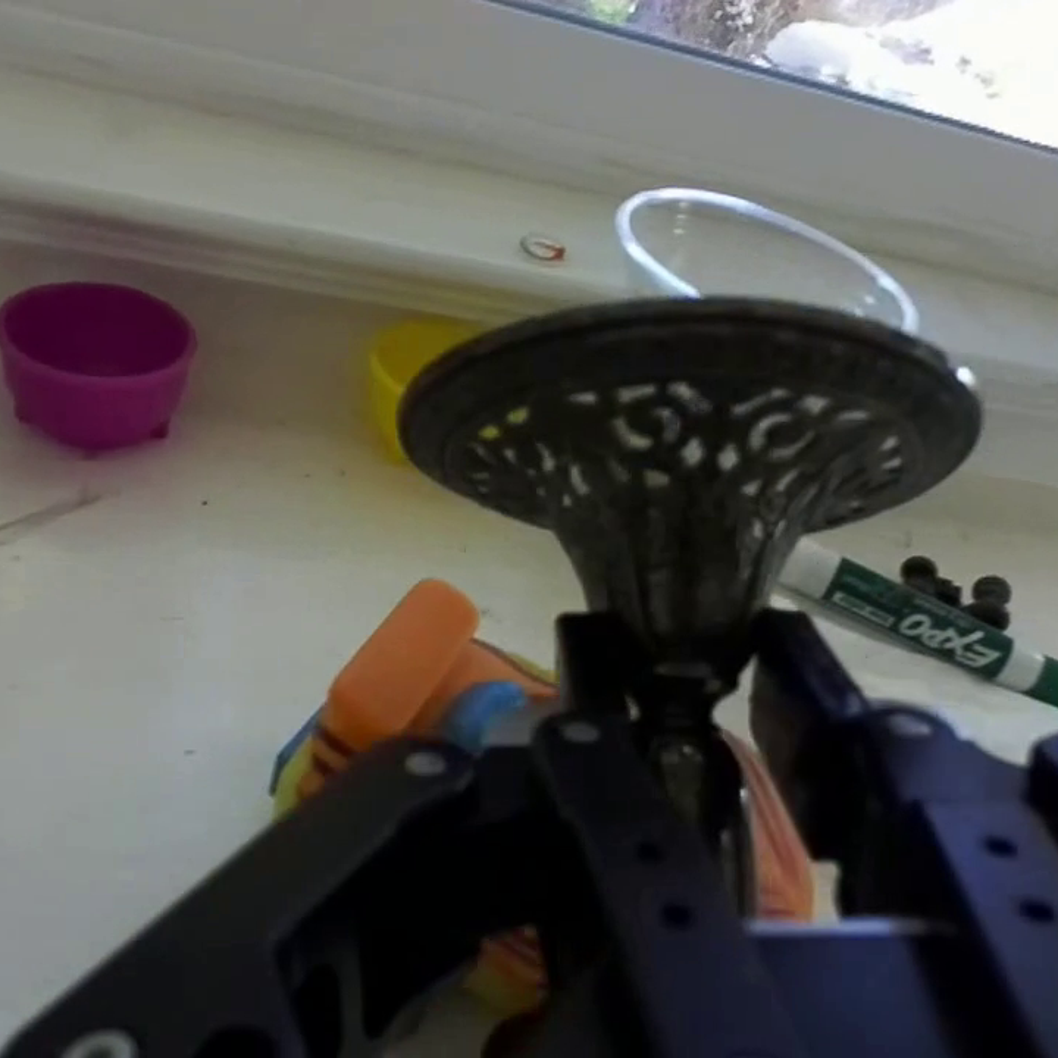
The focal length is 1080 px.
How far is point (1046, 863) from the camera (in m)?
0.096
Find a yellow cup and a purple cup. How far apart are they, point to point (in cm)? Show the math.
Yellow cup: pixel (394, 347), depth: about 39.2 cm
Purple cup: pixel (94, 340), depth: about 36.6 cm
Gap in the image plane: about 9.9 cm
Depth gap = 39.2 - 36.6 = 2.6 cm
Distance = sqrt(gap in the image plane^2 + depth gap^2) = sqrt(9.9^2 + 2.6^2) = 10.2 cm
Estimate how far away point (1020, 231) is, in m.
0.505
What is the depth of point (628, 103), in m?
0.444
